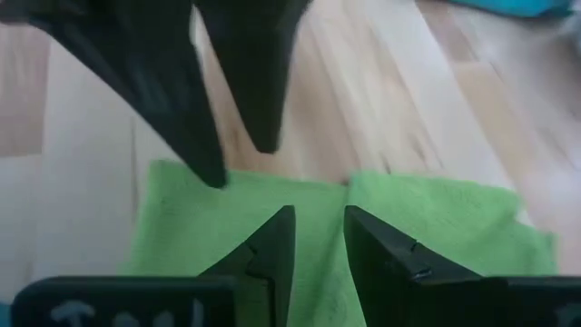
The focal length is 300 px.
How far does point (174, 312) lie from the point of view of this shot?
Roughly 1.4 in from the viewpoint.
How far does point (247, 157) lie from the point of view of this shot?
Roughly 6.2 in from the viewpoint.
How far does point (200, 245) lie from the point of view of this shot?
Roughly 5.4 in from the viewpoint.
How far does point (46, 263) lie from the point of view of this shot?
Roughly 4.9 in from the viewpoint.
